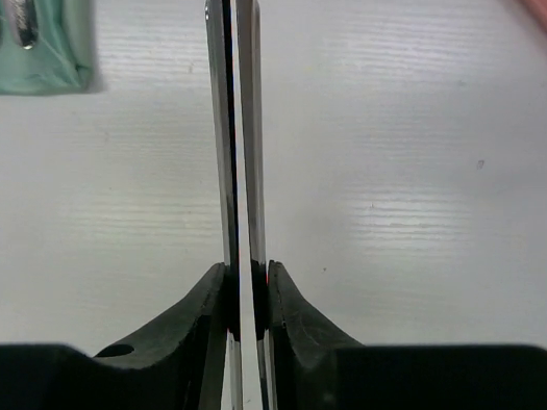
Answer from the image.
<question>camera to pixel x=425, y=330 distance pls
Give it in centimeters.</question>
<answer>25.5 centimeters</answer>
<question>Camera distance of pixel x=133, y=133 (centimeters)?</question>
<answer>23.1 centimeters</answer>
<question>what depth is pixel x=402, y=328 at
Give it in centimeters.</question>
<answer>25.5 centimeters</answer>
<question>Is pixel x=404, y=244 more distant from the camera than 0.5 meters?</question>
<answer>No</answer>
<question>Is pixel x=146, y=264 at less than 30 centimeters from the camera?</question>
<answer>Yes</answer>
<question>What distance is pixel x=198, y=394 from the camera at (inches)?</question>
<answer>2.8 inches</answer>
